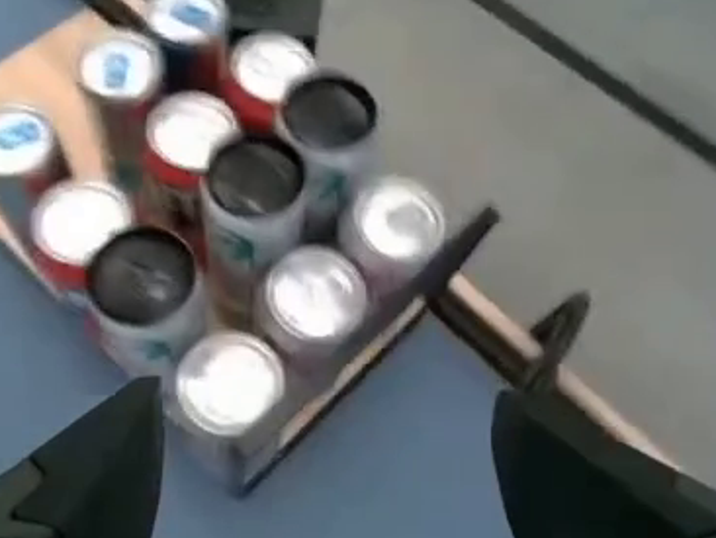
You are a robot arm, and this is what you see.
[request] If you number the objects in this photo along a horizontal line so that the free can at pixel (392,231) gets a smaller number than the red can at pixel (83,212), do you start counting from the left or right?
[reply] Right
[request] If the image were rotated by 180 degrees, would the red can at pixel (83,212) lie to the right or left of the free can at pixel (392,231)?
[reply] Right
